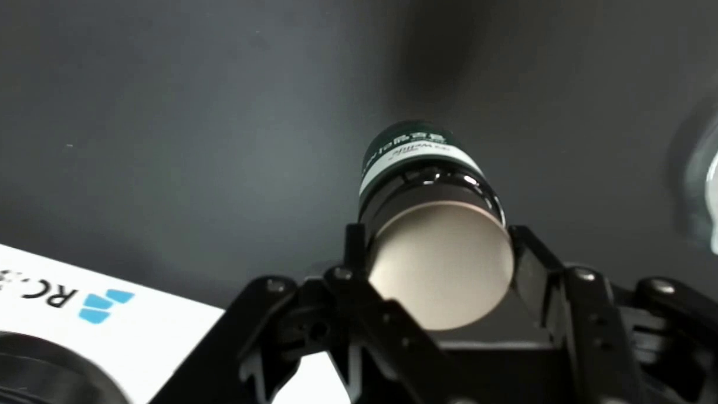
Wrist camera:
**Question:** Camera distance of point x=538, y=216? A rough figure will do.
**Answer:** 0.43 meters.

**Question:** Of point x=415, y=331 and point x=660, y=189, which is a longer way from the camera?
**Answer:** Point x=660, y=189.

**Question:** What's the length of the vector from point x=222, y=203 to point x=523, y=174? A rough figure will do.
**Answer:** 0.29 meters.

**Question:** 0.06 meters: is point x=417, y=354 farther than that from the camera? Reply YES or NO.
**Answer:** YES.

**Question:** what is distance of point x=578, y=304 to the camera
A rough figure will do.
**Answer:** 0.10 meters.

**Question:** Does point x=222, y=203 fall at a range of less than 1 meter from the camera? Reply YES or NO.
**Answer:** YES.

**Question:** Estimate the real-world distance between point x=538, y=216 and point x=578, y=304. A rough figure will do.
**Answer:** 0.35 meters.

